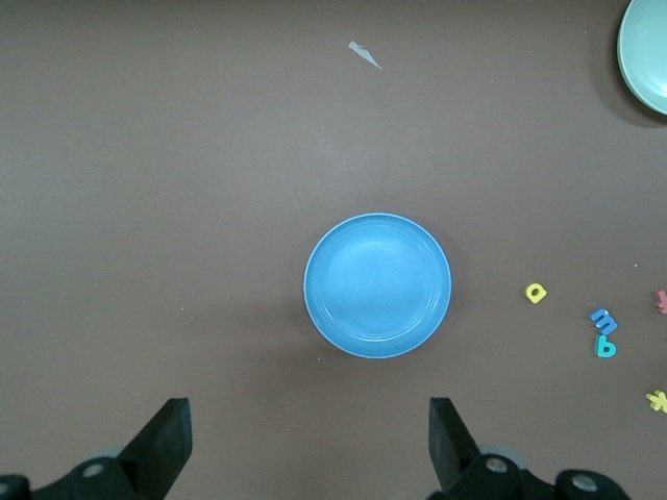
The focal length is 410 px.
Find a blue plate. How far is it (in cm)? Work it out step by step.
Position in the image: (378, 276)
Endpoints: (303, 285), (450, 285)
Size in pixels = 450 − 303 = 147 px
Real size ≈ 19.7 cm
Depth = focal length × real size / size in pixels = 410 × 19.7 / 147 = 54.9 cm
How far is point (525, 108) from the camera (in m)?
0.54
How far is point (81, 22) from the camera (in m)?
0.53
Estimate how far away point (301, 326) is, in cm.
56.9
